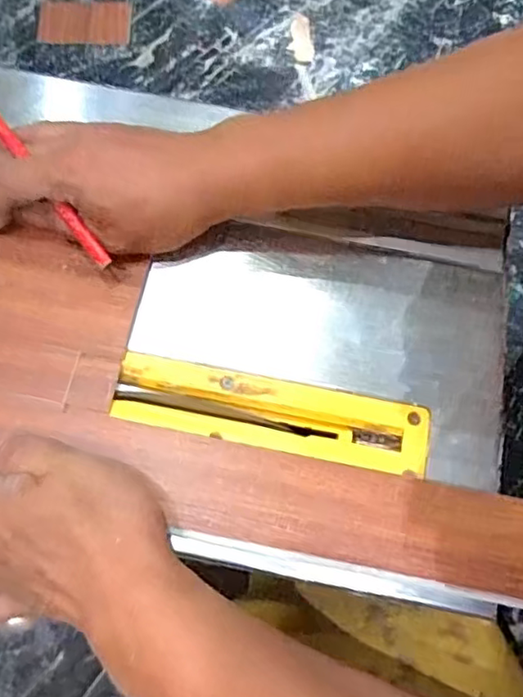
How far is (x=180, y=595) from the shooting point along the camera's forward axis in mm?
288

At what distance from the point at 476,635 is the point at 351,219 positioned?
25.9 centimetres

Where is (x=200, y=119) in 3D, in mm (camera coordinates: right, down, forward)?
(-43, -162, 422)

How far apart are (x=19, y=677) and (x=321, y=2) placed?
0.865 meters

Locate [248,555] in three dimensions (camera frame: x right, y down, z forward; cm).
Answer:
(-0.7, 11.0, 34.2)

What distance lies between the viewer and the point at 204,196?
346 millimetres

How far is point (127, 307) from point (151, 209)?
2.59 inches

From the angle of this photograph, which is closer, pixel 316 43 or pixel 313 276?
pixel 313 276

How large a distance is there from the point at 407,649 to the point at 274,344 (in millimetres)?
189

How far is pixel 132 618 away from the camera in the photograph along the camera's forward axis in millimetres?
284

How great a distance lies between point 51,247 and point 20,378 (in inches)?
3.35

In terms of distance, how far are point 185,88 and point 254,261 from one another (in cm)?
47.7

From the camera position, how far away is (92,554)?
29.6 centimetres

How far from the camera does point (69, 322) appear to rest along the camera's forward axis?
371 mm

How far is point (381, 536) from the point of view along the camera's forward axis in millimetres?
344

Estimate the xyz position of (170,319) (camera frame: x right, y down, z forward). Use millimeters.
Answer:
(-56, -18, 379)

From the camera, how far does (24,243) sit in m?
0.384

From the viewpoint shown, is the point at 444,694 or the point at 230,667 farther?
the point at 444,694

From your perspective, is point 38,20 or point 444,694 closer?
point 444,694

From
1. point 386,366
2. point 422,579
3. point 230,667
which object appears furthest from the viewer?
point 386,366

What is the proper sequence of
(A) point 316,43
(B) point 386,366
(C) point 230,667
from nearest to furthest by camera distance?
1. (C) point 230,667
2. (B) point 386,366
3. (A) point 316,43

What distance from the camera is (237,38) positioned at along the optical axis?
0.801 m

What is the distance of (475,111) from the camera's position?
11.89 inches
